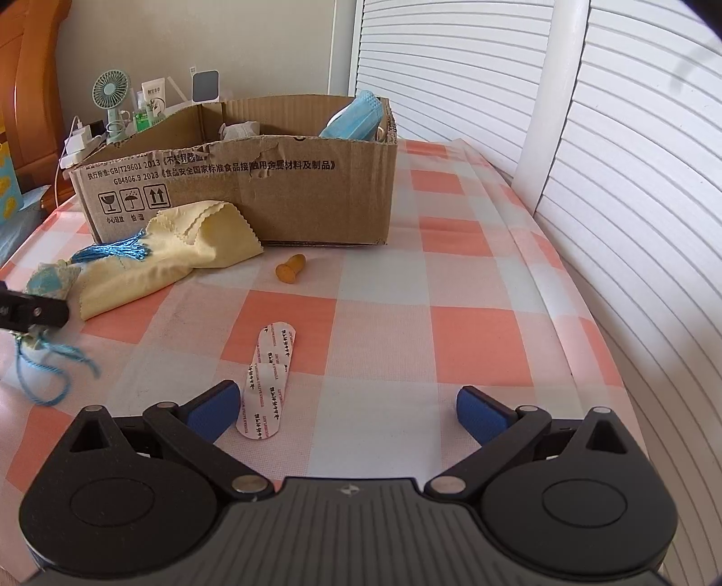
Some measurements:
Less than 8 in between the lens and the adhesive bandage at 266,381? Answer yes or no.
Yes
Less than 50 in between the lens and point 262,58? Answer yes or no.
Yes
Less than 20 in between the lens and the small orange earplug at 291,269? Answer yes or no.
Yes
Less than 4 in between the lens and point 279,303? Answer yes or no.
No
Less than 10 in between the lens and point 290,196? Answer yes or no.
Yes
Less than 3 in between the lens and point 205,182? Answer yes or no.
No
